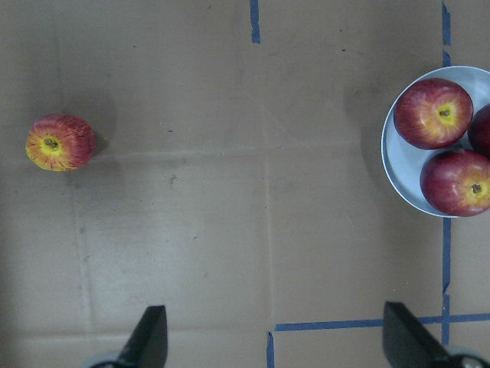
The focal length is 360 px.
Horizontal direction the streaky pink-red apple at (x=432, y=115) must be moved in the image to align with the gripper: left.
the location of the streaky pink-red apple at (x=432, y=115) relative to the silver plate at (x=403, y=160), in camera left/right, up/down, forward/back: 0 cm right, 4 cm up and 7 cm back
